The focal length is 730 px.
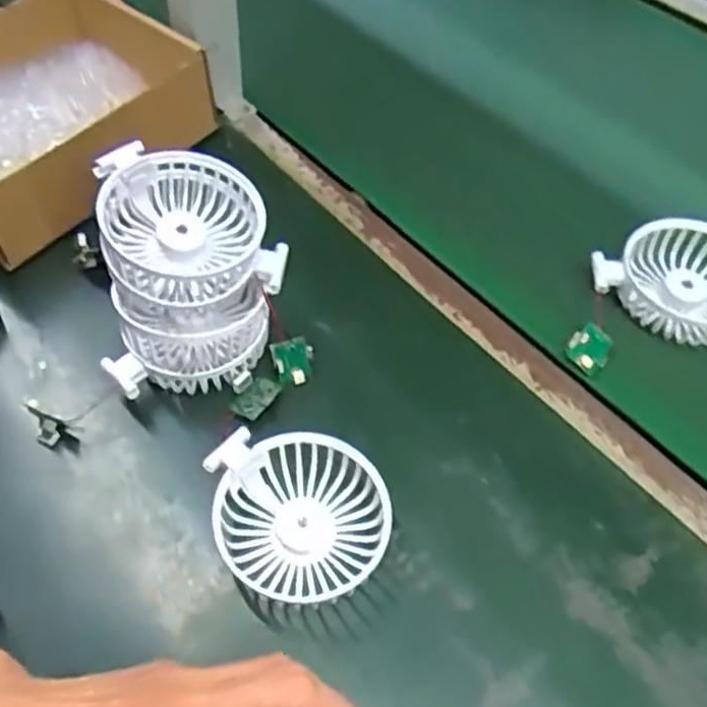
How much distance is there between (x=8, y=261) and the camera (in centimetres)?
48.8

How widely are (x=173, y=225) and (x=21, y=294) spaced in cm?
16.2

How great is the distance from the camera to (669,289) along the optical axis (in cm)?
49.9

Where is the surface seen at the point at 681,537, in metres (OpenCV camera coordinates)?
(0.174, 0.098, 0.407)

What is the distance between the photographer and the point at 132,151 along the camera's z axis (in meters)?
0.400

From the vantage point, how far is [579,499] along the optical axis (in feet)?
1.356

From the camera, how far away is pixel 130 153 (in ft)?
1.318

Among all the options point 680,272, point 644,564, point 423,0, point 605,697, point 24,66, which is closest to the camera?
point 605,697

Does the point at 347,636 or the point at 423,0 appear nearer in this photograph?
the point at 347,636

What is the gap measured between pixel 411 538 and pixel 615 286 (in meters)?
0.220

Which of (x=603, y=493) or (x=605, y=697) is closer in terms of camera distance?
(x=605, y=697)

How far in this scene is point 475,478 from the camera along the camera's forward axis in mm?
418

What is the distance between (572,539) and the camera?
401 mm

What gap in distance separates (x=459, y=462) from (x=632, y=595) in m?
0.109

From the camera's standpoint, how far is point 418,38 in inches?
38.45

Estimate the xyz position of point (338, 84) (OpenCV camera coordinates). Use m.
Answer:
(-0.024, -0.385, 1.045)

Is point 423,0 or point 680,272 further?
point 423,0

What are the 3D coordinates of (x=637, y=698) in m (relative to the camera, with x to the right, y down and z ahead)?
(0.133, 0.163, 0.359)

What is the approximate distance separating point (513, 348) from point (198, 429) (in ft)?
0.674

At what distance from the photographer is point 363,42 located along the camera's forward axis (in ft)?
3.168

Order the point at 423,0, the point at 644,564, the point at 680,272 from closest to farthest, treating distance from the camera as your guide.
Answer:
the point at 644,564, the point at 680,272, the point at 423,0

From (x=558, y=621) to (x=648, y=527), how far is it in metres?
0.075

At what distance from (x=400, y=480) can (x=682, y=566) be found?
0.495ft
